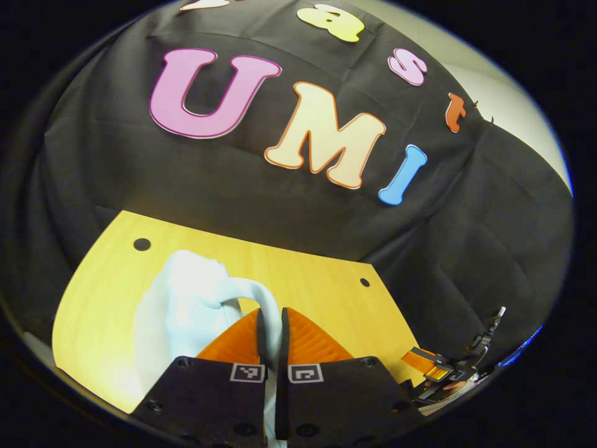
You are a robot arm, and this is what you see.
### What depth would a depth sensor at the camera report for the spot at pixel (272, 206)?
65.2 cm

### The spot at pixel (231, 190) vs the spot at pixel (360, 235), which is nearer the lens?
The spot at pixel (231, 190)

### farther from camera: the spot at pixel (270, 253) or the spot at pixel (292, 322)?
The spot at pixel (270, 253)

